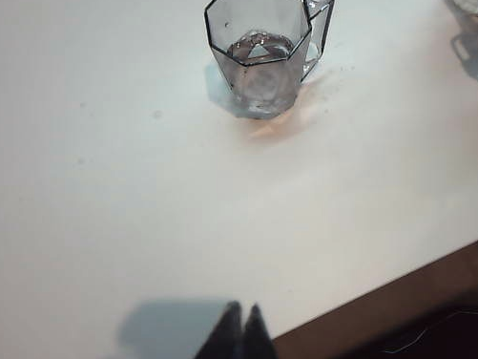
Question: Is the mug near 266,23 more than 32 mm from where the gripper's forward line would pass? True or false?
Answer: False.

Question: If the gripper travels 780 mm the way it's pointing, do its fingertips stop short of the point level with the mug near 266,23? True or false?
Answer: False.

